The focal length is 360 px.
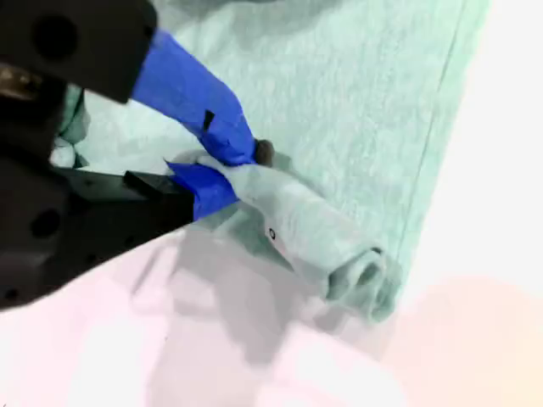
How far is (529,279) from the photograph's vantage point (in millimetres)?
84

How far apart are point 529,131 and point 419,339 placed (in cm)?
6.3

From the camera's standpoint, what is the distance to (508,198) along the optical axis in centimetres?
8.7

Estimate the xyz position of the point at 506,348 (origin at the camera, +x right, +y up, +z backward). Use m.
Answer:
(0.050, -0.039, -0.087)

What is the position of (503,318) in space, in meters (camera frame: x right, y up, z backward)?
(0.049, -0.031, -0.087)

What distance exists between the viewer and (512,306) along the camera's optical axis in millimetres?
86

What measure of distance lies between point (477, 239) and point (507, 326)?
22 mm

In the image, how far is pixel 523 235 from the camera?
0.085m

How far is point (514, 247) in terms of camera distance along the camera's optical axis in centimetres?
8.6

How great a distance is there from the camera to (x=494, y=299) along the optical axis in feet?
0.289

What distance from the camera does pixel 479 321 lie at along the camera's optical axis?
9.0cm

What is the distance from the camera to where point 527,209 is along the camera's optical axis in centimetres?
8.5

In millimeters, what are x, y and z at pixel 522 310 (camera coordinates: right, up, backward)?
(52, -29, -85)

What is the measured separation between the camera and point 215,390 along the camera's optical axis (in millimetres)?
133

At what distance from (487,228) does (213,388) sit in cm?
11.0
